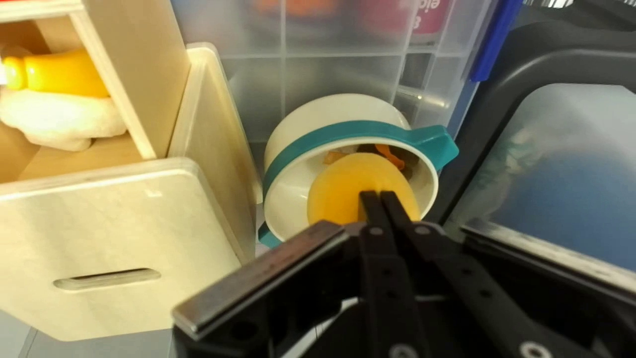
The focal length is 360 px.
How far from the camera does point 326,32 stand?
0.772 ft

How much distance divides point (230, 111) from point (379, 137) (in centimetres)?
10.3

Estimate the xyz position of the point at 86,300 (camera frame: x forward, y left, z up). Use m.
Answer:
(0.218, 0.137, -0.073)

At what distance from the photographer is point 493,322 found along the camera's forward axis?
0.079 meters

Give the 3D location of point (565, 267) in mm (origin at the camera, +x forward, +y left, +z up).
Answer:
(108, -74, -26)

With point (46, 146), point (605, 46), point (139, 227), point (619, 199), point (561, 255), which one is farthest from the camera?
point (605, 46)

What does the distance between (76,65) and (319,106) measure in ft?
0.468

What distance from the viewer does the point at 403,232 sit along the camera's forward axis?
0.431 feet

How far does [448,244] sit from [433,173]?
0.432 ft

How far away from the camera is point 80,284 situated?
21.0 centimetres

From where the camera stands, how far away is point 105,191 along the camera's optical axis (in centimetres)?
15.3

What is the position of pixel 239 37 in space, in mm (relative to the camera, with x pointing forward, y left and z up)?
(230, 49, 89)

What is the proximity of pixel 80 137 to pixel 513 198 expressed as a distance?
0.379m

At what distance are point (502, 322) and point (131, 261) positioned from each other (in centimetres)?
17.7

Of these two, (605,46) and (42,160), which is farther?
(605,46)

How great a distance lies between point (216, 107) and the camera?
0.747 ft

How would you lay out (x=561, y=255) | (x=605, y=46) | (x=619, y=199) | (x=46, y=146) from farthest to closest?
(x=605, y=46), (x=619, y=199), (x=46, y=146), (x=561, y=255)

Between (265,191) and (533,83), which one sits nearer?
(265,191)

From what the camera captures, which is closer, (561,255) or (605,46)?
(561,255)

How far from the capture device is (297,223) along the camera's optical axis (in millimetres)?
283

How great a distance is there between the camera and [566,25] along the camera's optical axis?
348 millimetres

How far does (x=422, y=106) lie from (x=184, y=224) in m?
0.202

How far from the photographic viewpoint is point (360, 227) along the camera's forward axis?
142 millimetres
